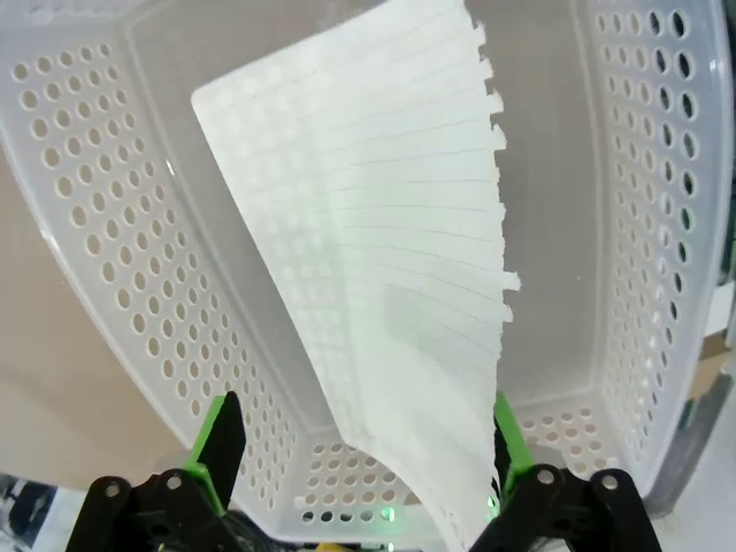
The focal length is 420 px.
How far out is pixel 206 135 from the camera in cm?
16.2

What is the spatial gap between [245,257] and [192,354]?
0.174 feet

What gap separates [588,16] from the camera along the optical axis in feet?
0.397

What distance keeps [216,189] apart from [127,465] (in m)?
0.322

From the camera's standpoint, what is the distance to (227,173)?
17.1 centimetres

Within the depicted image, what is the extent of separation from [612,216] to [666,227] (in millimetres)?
47

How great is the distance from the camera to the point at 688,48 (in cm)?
7.4

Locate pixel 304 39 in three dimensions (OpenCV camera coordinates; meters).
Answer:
(-0.024, -0.094, 0.139)

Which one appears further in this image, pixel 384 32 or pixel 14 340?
pixel 14 340

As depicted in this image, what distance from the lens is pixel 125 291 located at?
14.2 centimetres

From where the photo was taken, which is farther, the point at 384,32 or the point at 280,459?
the point at 280,459

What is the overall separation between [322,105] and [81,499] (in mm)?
972

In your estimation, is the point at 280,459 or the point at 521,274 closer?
the point at 521,274

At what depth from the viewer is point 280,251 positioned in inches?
7.51

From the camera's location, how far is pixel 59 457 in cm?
36.8

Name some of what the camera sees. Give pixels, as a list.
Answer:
- paper (391, 265)

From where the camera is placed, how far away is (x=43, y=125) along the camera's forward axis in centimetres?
10.5

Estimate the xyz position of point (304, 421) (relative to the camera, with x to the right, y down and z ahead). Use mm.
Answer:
(-41, 87, 257)
